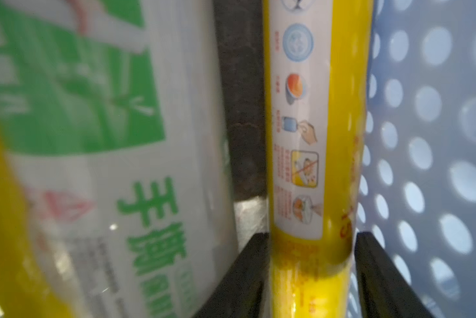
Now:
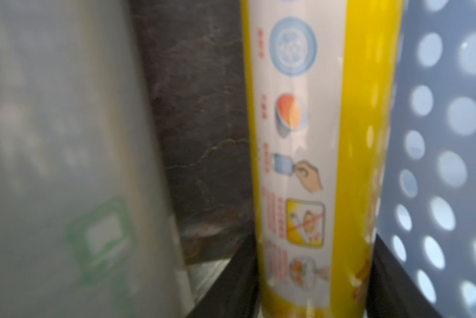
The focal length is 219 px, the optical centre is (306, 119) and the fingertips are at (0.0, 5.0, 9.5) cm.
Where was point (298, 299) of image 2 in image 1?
[299, 232]
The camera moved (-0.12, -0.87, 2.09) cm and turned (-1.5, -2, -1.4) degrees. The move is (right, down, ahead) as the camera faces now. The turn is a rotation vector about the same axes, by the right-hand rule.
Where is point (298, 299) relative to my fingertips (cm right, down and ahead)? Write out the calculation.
Match in image 1: (299, 232)
Lens distortion: small
With the camera's turn undone = (299, 232) rotated by (1.5, 2, 1.4) degrees = (304, 225)
Parallax in y = 225 - 299 = -74 px
Pixels from centre = 225 - 119 = 106 px
Depth = (focal length × move down - pixels from centre × move ahead) / parallax = (219 × (-0.87) - 106 × 2.09) / (-74) = (-190.53 - 221.54) / (-74) = -412.07 / (-74) = 5.6 cm
Right of the camera ≈ -0.2 cm
Down from the camera ≈ 4.3 cm
From the fingertips = (right, down, depth) - fingertips = (-0.2, 4.3, 5.6) - (0.0, 5.0, 9.5) = (-0.2, -0.7, -3.9) cm
Is that point where the fingertips would close? no
